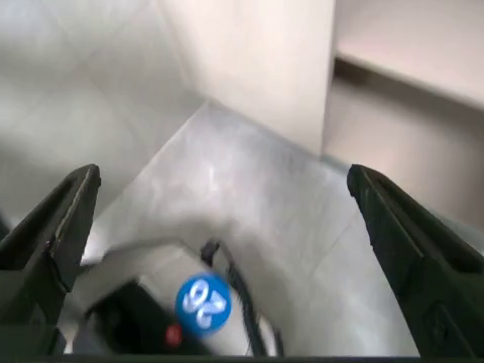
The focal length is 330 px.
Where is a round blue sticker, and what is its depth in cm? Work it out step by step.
Position in the image: (204, 297)
Edge pixels: (183, 325), (225, 282)
Apparent span = √((225 - 183)² + (325 - 282)²) = 60 px
Physical span ≈ 10.0 cm
Depth = focal length · physical span / apparent span = 330 · 10.0 / 60 = 55.0 cm
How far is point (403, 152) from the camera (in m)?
0.71
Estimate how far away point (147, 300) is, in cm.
58.1
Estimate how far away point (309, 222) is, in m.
0.81
